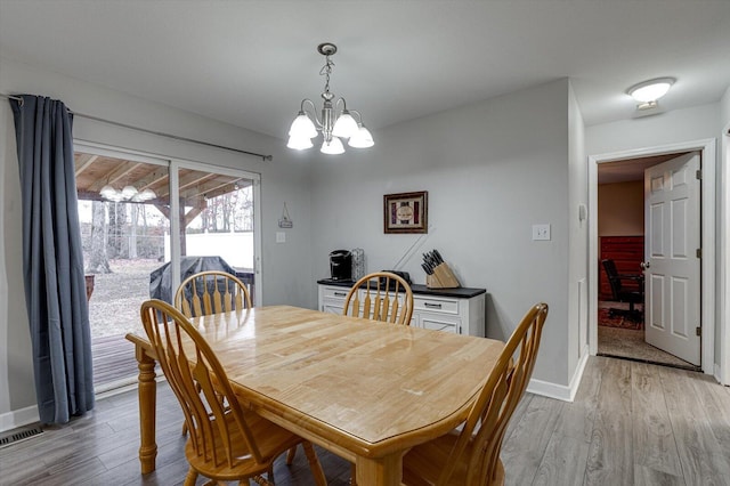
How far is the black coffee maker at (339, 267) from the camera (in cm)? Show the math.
Opposite edges: (340, 249), (340, 280)
Real size ≈ 33.1 cm
Size in the image = 280 - 249 = 31 px
Focal length ≈ 350 px
Distance = focal length × real size / size in the image = 350 × 33.1 / 31 = 373.7 cm
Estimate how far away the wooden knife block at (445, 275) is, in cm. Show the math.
Opposite edges: (426, 282), (460, 282)
Real size ≈ 29.3 cm
Size in the image = 460 - 426 = 34 px
Distance = focal length × real size / size in the image = 350 × 29.3 / 34 = 301.6 cm
